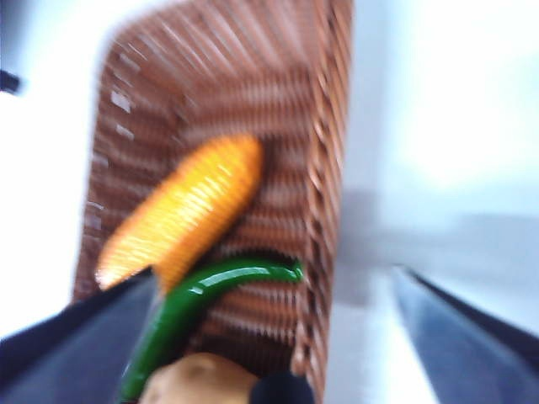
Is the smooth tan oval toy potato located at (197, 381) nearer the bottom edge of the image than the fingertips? yes
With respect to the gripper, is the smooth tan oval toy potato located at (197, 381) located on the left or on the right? left
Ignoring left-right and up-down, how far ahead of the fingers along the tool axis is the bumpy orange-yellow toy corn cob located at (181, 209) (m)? about 0.095 m
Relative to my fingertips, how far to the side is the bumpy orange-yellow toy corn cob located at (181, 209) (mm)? left 56 mm
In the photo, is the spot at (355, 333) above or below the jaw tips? below
